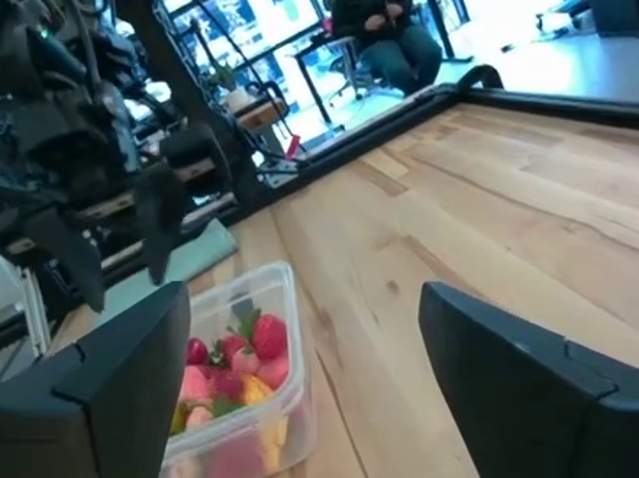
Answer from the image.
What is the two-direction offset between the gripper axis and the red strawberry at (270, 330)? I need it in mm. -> The gripper should go 13 mm to the left and 149 mm down.
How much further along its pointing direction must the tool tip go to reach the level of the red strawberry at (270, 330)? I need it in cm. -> The red strawberry at (270, 330) is 21.3 cm ahead.
